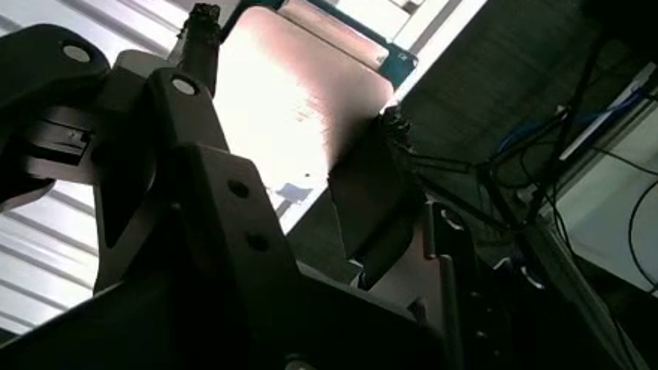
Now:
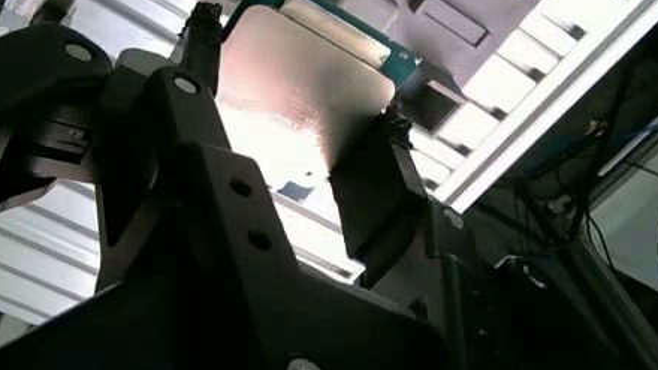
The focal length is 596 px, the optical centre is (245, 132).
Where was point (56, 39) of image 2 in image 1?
on the gripper
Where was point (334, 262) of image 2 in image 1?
hidden
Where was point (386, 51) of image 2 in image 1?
moved
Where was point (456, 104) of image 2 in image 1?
hidden
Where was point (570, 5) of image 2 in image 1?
out of view
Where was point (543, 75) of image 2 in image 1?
[417, 7]
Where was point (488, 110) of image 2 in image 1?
hidden
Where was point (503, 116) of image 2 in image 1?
hidden
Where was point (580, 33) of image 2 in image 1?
out of view
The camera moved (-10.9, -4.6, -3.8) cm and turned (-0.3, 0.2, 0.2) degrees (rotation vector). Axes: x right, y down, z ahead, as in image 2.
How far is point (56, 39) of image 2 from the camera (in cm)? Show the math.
Match in image 1: it moves with the camera, so can't triangulate
Estimated depth ≈ 10.5 cm
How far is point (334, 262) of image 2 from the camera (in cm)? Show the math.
Match in image 1: hidden, so can't triangulate
Estimated depth ≈ 54.2 cm
